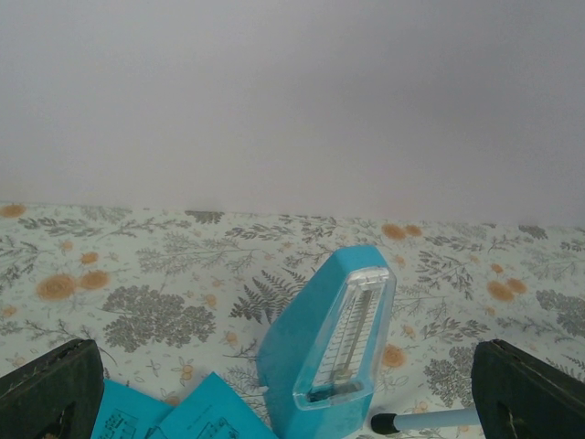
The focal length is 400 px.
Say which is nearer to the lens: the surface at (522, 246) or the surface at (465, 351). Answer: surface at (465, 351)
Need depth of the surface at (100, 137) from the camera. (Unit: mm) Number only. Answer: 502
Looking at this photo, is the surface at (434, 289) or the surface at (175, 358) farther from where the picture was taken? Answer: surface at (434, 289)
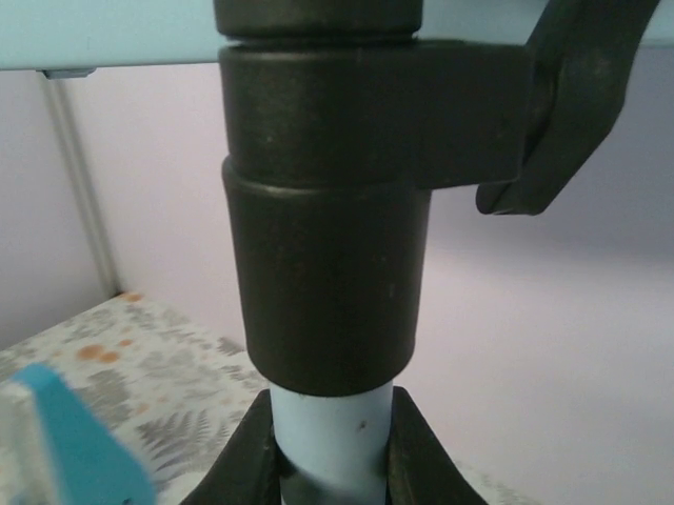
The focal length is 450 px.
Say which is nearer to the lens: the surface at (157, 367) or the surface at (425, 326). Answer: surface at (425, 326)
Need depth of the surface at (458, 399) from the camera. (Unit: mm) Number only. Answer: 486
Looking at this photo, is the surface at (483, 365) or the surface at (363, 361) farther from where the picture was taken? Answer: surface at (483, 365)
